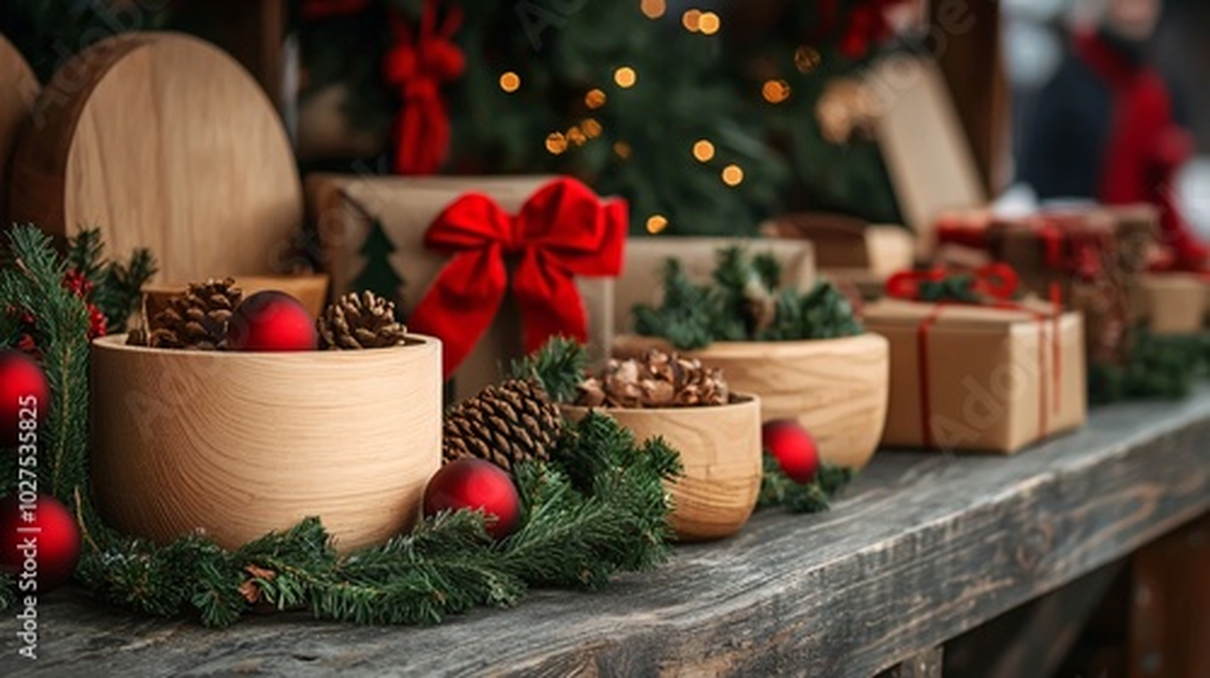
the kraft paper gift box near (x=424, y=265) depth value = 1.94 meters
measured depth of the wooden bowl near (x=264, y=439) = 1.56 meters
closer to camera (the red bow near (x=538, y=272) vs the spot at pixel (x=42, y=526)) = the spot at pixel (x=42, y=526)
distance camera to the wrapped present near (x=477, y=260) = 1.93 meters
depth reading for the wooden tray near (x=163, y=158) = 1.91 meters
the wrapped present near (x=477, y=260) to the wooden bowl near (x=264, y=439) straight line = 0.40 meters
